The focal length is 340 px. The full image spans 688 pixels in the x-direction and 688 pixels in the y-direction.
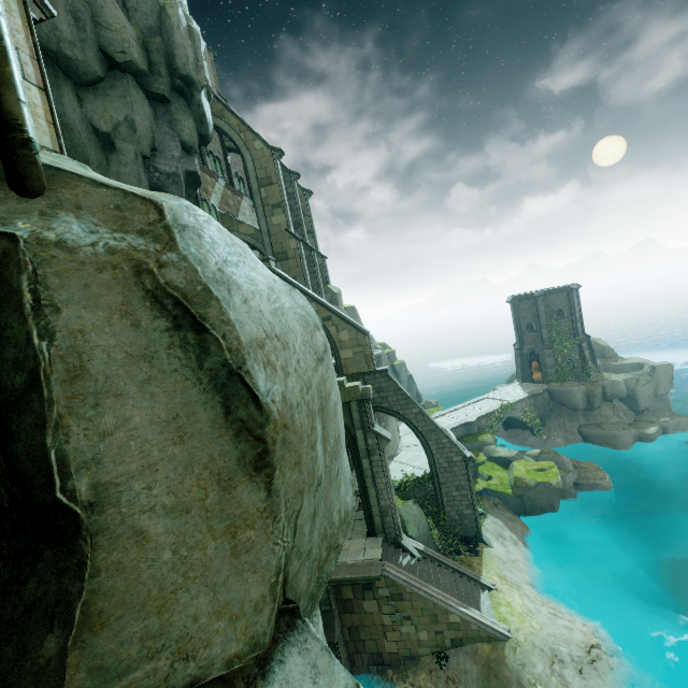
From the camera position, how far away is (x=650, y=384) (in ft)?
112

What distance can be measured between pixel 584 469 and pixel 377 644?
2080cm

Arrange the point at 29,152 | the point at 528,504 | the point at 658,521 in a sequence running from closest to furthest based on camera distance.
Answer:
the point at 29,152 < the point at 528,504 < the point at 658,521

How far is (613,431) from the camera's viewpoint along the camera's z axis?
30.7 m

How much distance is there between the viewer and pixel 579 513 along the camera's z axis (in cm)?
2462

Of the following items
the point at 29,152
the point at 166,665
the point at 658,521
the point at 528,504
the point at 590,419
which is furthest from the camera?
the point at 590,419

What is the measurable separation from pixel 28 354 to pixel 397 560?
18.8 m

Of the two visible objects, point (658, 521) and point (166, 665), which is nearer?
point (166, 665)

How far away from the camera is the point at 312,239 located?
33.1m

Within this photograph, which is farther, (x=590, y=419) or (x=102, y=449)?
(x=590, y=419)

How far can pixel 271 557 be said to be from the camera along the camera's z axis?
1.29 meters

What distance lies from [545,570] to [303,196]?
3372 centimetres

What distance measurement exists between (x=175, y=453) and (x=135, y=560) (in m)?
0.31

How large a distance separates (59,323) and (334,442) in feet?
4.57

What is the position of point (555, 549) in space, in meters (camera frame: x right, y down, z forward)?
(13.25, 12.91, 21.58)

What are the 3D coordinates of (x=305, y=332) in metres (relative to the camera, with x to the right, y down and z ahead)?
(-0.20, -0.06, 1.84)

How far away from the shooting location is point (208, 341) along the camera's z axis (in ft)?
4.28

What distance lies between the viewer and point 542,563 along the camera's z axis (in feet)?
66.2

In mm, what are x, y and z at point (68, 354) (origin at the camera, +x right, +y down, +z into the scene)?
(-816, 30, 1019)

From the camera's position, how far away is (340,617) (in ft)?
51.1

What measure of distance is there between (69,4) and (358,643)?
29.8m

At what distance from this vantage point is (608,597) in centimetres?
1795

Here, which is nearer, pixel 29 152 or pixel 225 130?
pixel 29 152
